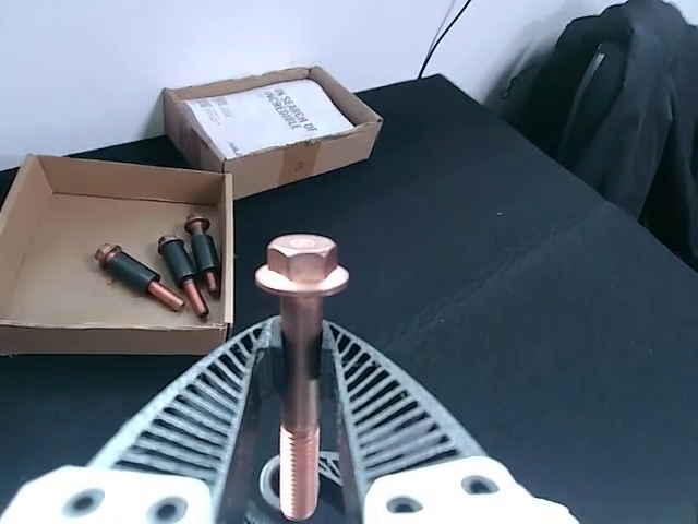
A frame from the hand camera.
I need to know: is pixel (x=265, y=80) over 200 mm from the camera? Yes
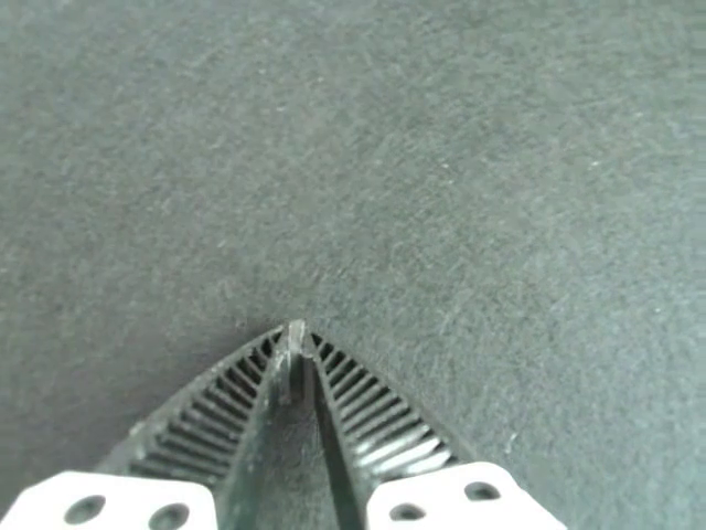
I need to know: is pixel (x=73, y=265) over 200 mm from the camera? No
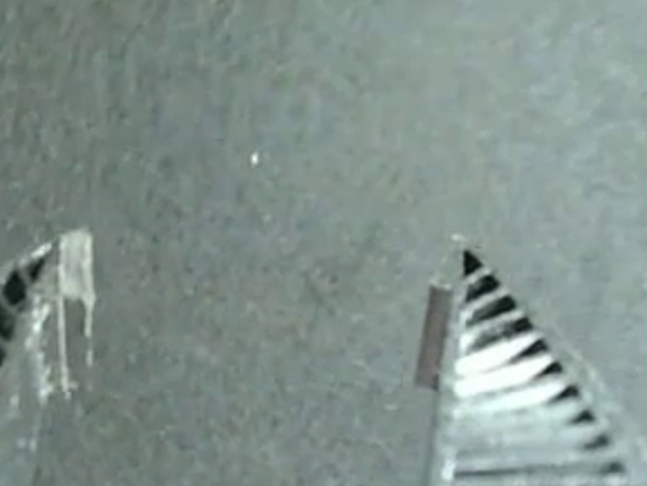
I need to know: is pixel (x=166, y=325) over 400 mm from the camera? No
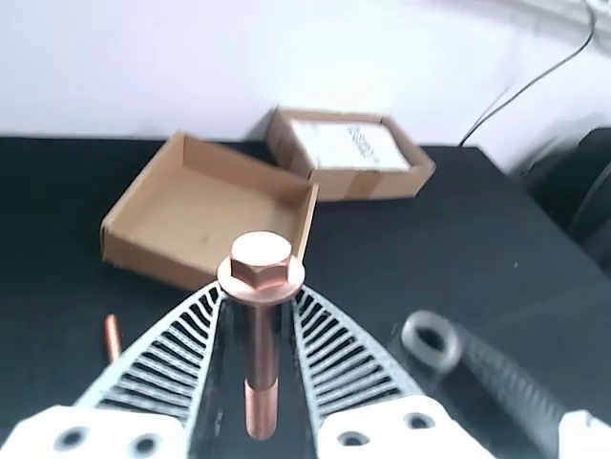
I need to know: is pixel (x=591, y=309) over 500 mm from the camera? Yes
